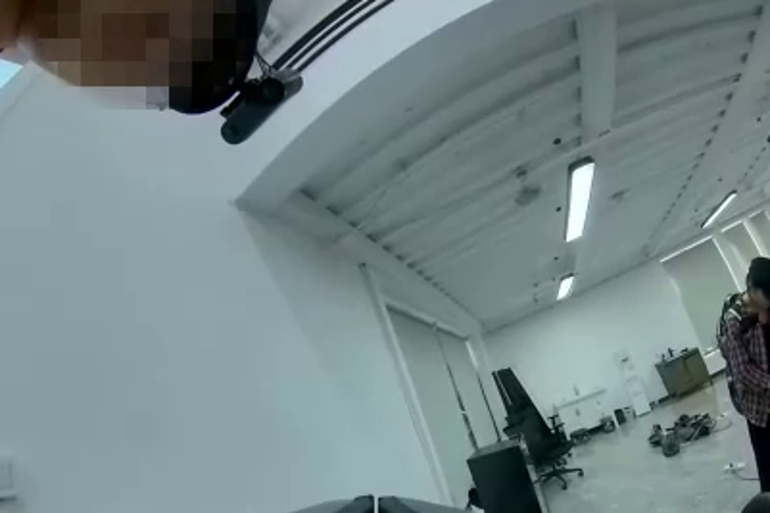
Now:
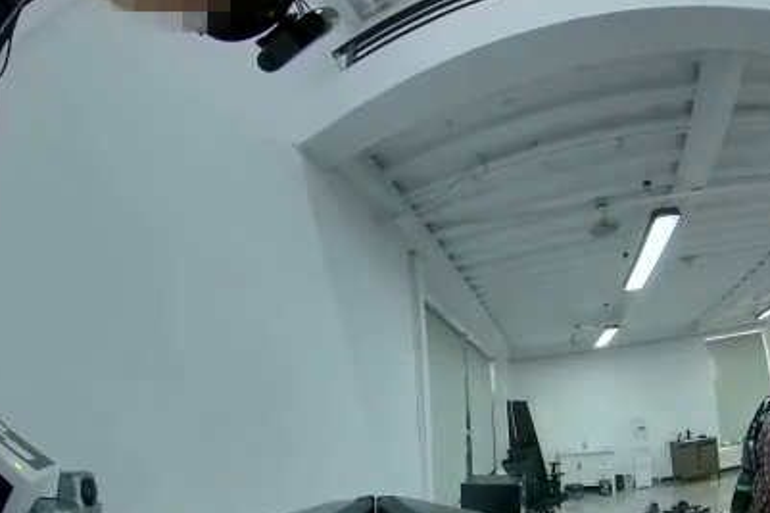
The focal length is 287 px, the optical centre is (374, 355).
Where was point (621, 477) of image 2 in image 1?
[619, 411]
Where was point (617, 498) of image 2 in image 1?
[622, 431]
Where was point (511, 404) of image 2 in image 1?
[497, 374]
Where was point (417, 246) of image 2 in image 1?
[365, 258]
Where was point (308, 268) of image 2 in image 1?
[273, 309]
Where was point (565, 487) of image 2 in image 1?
[570, 435]
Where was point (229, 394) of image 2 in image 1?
[239, 438]
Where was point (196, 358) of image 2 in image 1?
[203, 415]
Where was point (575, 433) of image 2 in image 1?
[564, 383]
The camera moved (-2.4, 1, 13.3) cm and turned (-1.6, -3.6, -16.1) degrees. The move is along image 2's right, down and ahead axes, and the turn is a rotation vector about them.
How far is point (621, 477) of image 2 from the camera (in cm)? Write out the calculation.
Match in image 1: (619, 411)
Lens distortion: too large to triangulate
Depth by eye ~ 384.7 cm
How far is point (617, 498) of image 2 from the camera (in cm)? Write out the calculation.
Match in image 1: (622, 431)
Lens distortion: too large to triangulate
Depth by eye ~ 361.3 cm
